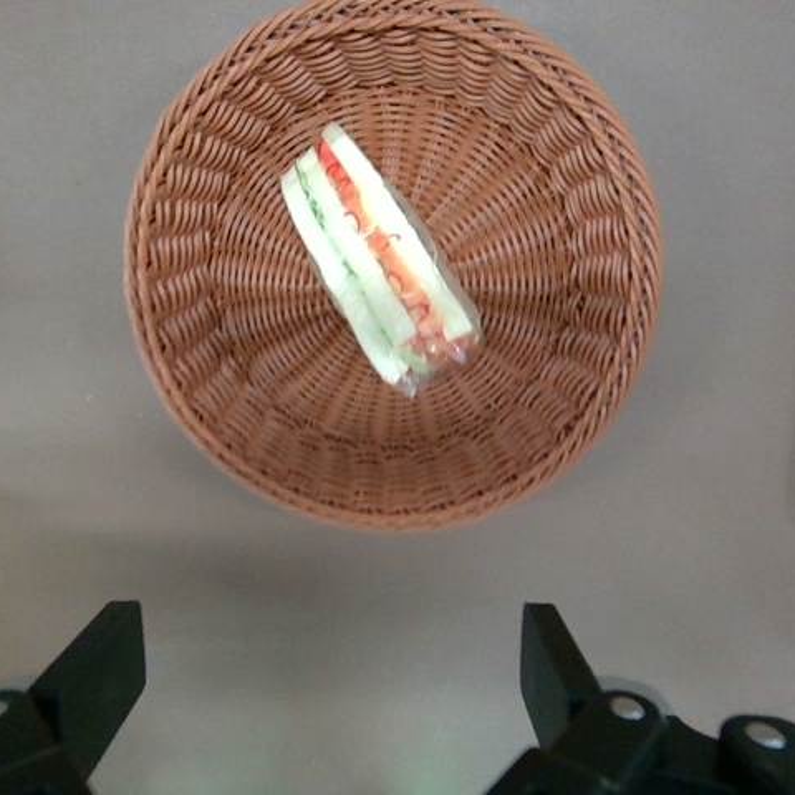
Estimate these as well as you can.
### How far is the sandwich from the closed-fingertip point along each camera axis (x right, y down, z forward)? Report x, y, z in millimeters, measured from the fingertips.
(9, -119, 135)

